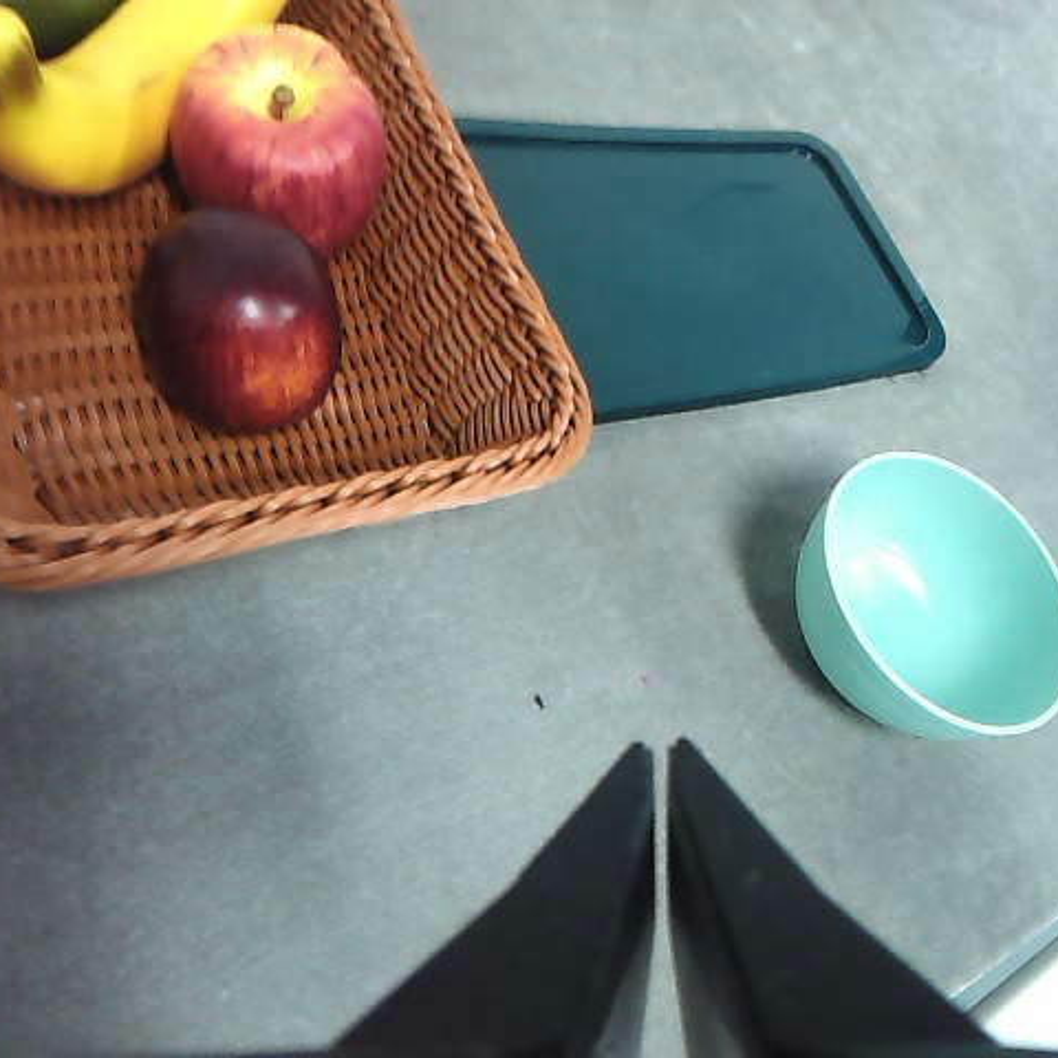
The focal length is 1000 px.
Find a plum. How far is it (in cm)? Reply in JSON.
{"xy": [241, 318], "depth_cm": 29.2}
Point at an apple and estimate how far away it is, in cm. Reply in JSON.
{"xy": [281, 133], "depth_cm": 32.4}
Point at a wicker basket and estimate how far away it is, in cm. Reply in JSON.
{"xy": [461, 419], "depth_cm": 36.5}
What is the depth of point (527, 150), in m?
0.478
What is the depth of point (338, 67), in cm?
34.0
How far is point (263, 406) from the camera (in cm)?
30.8
